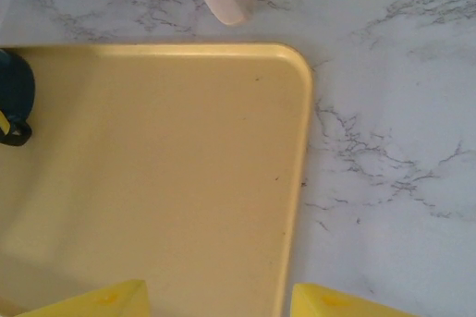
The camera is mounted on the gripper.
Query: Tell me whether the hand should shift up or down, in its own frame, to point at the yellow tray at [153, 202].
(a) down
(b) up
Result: a
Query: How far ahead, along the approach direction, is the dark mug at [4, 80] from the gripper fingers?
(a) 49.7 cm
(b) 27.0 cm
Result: b
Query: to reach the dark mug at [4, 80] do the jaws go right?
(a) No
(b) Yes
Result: a
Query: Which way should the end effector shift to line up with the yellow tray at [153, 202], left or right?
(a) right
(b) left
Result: b
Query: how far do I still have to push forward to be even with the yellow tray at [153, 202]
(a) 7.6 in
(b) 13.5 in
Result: a
